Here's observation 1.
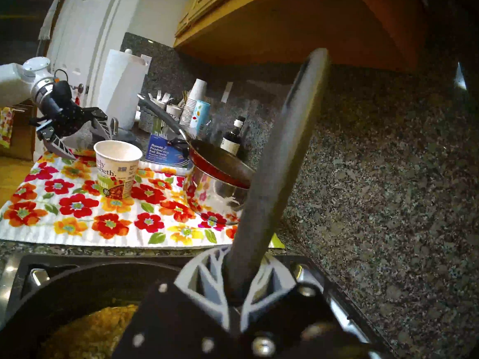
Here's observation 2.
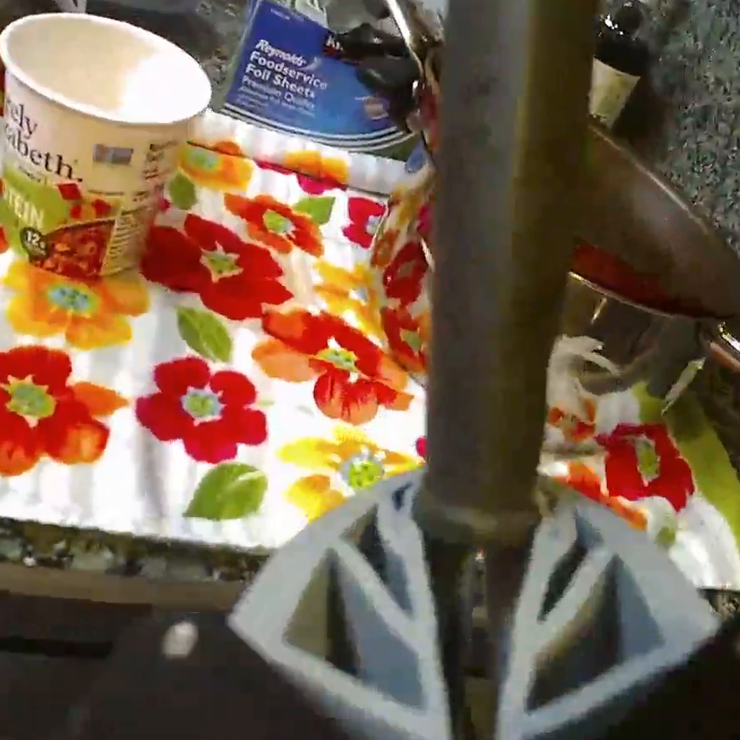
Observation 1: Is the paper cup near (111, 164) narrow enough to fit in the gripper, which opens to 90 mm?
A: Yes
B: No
A
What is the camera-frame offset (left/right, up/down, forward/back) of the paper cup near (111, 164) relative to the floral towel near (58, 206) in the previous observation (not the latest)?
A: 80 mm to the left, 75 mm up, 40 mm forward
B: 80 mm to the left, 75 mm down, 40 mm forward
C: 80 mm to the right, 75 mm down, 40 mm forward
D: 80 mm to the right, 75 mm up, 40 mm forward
D
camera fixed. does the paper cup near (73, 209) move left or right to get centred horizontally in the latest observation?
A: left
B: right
B
